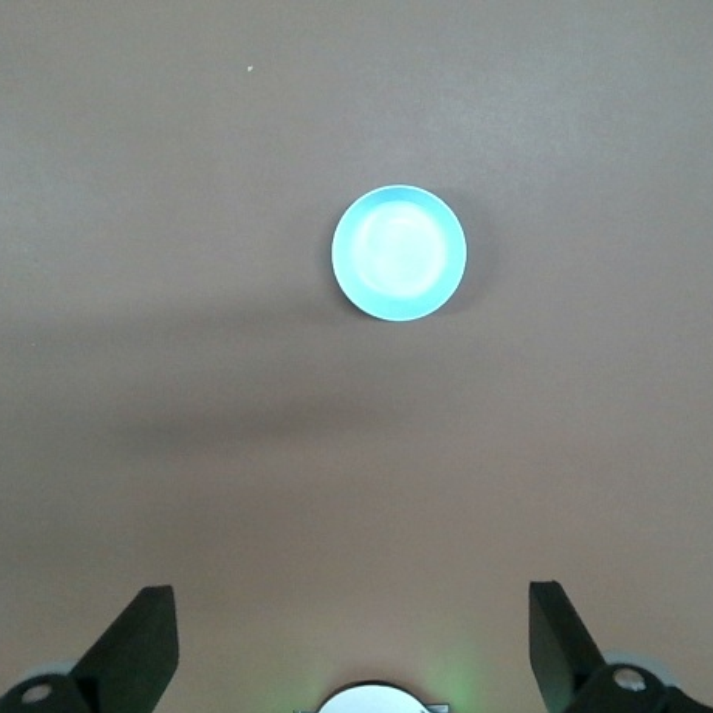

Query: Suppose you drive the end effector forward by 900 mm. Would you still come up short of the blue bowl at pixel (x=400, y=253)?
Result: No
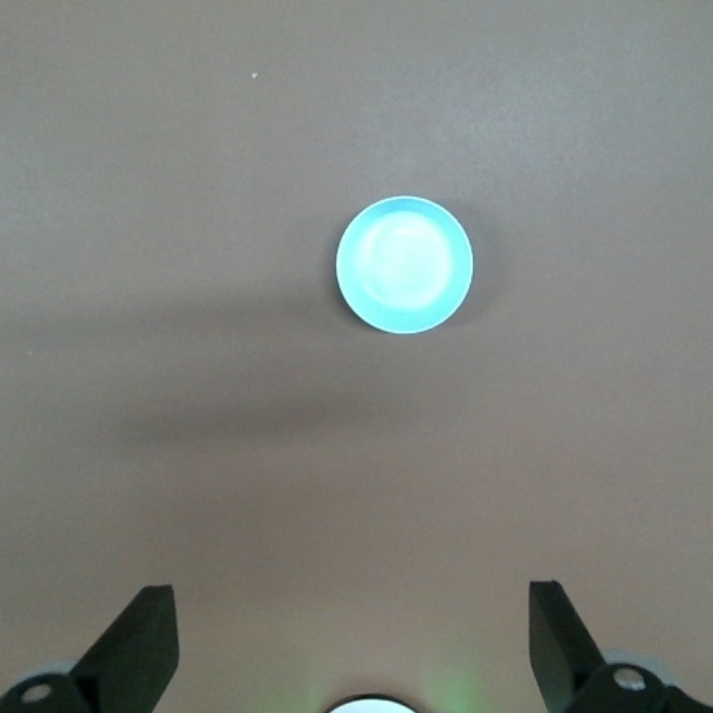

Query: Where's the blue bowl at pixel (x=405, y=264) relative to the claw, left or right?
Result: Right
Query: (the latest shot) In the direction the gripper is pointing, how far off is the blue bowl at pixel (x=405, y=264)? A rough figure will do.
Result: 420 mm
